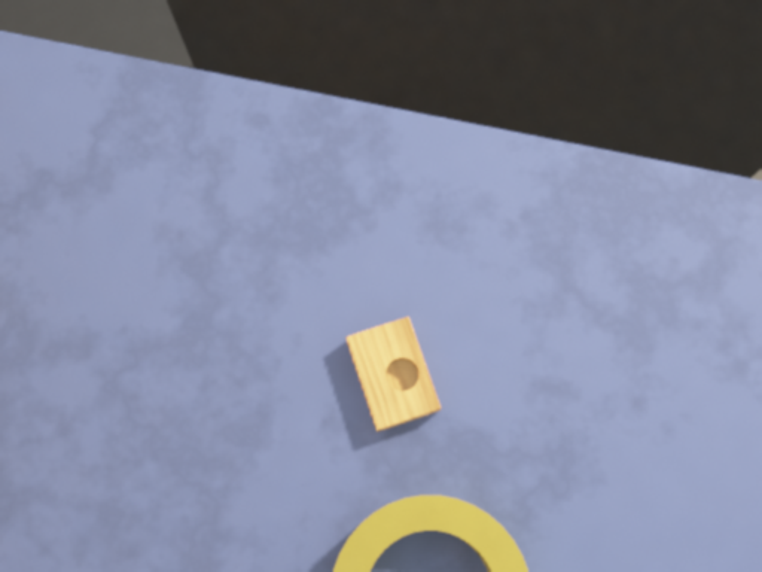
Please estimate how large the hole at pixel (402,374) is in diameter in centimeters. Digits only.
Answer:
2.1
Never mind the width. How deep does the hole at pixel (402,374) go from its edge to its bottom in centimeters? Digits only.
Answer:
1.0
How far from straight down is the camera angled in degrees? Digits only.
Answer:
14
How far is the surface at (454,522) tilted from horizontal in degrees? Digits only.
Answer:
0
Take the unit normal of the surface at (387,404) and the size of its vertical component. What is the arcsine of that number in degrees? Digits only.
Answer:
90
